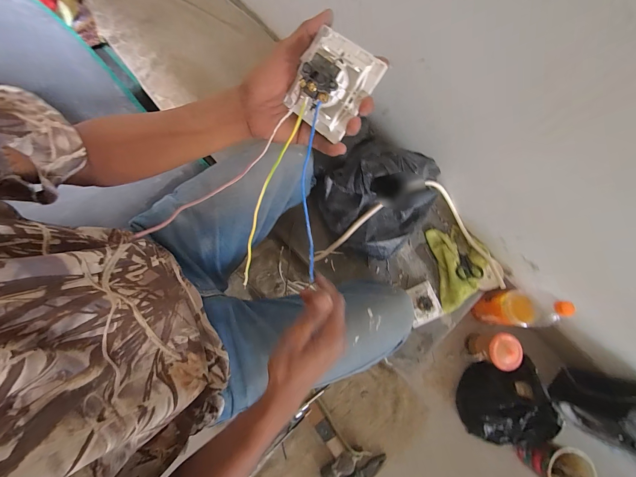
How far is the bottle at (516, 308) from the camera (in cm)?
68.3
